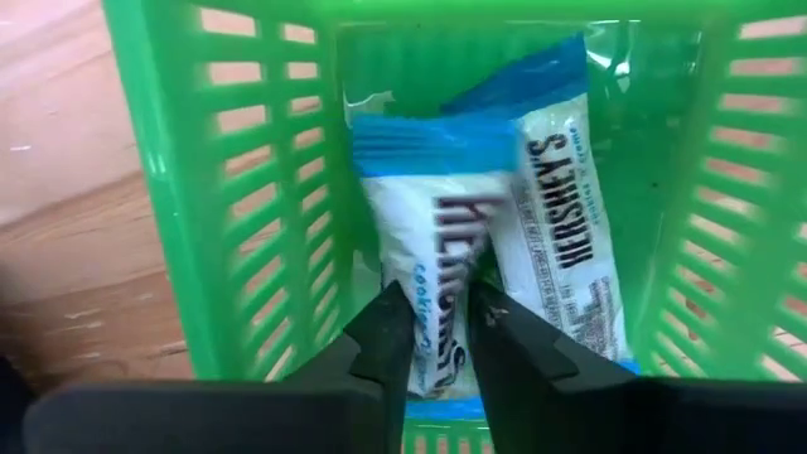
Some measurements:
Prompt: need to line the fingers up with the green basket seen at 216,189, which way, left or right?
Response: left

